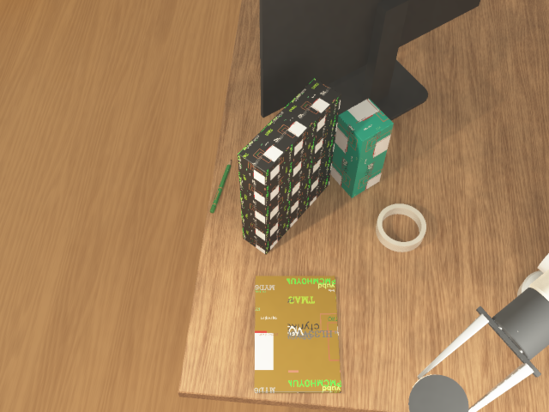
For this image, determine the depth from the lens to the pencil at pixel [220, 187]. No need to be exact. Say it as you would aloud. one hundred forty centimetres
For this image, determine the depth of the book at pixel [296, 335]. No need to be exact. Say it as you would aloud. one hundred twenty-four centimetres
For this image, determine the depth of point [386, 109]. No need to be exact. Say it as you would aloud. one hundred fifty-one centimetres
